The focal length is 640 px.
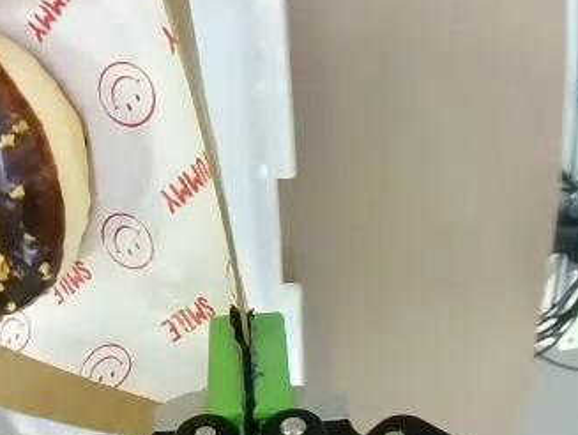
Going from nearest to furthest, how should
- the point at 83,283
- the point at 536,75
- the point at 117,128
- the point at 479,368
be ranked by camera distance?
the point at 117,128 → the point at 83,283 → the point at 536,75 → the point at 479,368

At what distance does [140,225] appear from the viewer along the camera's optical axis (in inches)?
6.85

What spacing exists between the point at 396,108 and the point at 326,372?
10.53 inches

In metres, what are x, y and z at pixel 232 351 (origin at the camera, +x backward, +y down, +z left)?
(-0.139, 0.030, 0.012)

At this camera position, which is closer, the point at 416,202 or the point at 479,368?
the point at 416,202

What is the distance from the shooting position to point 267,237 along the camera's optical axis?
1.792 ft

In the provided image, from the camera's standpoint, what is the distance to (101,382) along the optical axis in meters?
0.199

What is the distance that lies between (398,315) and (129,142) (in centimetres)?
47.6

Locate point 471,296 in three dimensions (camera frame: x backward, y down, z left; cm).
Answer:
(-60.0, 7.6, -17.6)

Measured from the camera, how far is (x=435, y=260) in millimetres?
580

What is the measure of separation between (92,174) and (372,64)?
0.372 m

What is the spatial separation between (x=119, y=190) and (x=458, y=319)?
19.68 inches

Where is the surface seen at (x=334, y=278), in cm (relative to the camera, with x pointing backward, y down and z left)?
(-57.9, 5.5, -4.2)

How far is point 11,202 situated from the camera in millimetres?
148

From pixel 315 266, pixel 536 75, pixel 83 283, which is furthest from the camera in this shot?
pixel 315 266

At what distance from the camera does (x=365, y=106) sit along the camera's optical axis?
51.6 centimetres

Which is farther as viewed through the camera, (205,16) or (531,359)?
(531,359)

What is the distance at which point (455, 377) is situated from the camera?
63.9 centimetres

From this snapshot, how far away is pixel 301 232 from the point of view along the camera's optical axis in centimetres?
55.8

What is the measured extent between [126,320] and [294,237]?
0.376 meters

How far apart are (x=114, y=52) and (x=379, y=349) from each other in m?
0.510

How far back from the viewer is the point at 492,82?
51.5 centimetres
